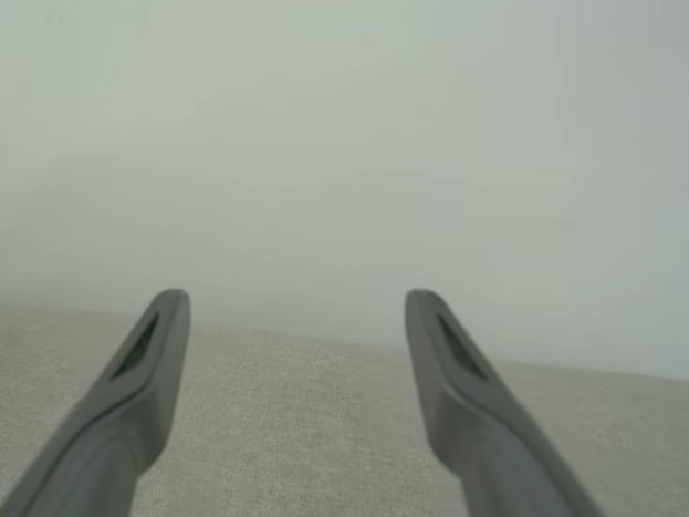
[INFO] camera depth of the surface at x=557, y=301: 608 mm.
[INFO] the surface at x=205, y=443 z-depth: 322 mm.
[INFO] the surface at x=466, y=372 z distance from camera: 85 mm.
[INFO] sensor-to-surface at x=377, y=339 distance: 648 mm.
